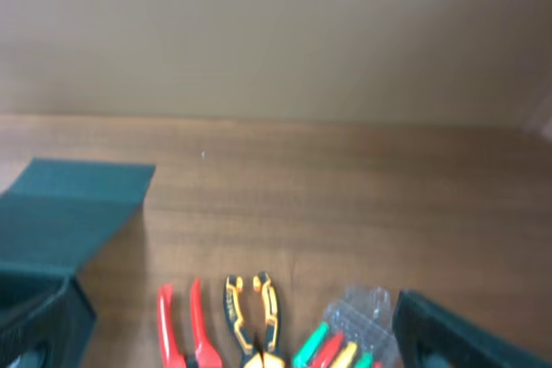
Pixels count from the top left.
**After going 40 centimetres forward, am I still short of the lid? Return a boolean.**
False

**The lid — left of the gripper or not? Return a boolean.**
True

